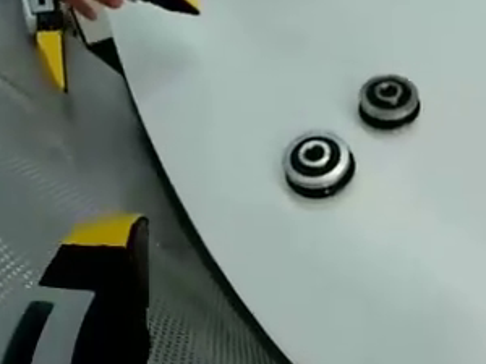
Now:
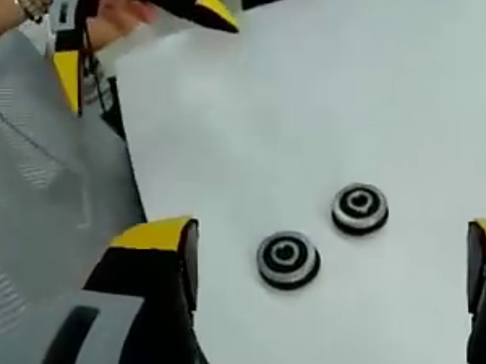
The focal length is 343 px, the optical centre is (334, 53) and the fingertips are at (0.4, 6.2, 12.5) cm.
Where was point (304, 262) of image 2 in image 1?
[337, 163]
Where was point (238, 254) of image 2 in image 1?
[263, 162]
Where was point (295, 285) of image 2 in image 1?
[328, 191]
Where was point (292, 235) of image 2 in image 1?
[320, 134]
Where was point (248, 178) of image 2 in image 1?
[262, 85]
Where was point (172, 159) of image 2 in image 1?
[177, 83]
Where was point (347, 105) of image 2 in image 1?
[357, 8]
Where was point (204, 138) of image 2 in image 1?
[210, 57]
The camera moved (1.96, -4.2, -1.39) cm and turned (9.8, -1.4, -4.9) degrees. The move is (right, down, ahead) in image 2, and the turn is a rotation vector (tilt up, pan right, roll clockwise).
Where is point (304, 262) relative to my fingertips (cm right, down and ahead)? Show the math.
Match in image 1: (337, 163)
Lens distortion: too large to triangulate
Depth ≈ 20.1 cm
Right of the camera ≈ -2.0 cm
Down from the camera ≈ 14.2 cm
Offset = (right, down, depth) - fingertips = (-2.0, 14.2, 20.1) - (0.4, 6.2, 12.5) = (-2.4, 8.0, 7.6) cm
If I closed now, would that point be between the fingertips? no
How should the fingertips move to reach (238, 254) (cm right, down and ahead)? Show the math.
Match in image 1: (263, 162)
Lens distortion: too large to triangulate
Depth ≈ 22.1 cm
Right of the camera ≈ -7.2 cm
Down from the camera ≈ 15.2 cm
Offset = (right, down, depth) - fingertips = (-7.2, 15.2, 22.1) - (0.4, 6.2, 12.5) = (-7.6, 9.0, 9.6) cm
If I closed now, would that point be between the fingertips? no
